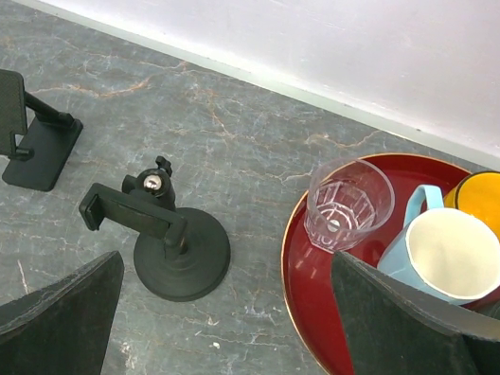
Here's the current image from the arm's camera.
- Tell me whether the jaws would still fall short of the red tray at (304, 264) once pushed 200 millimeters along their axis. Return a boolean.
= False
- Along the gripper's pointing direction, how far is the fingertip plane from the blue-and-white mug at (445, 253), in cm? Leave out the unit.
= 9.5
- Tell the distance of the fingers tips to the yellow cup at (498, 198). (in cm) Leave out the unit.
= 36.5
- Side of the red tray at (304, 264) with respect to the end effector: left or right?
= right
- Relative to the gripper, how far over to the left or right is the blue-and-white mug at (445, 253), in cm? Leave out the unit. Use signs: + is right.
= +18.7
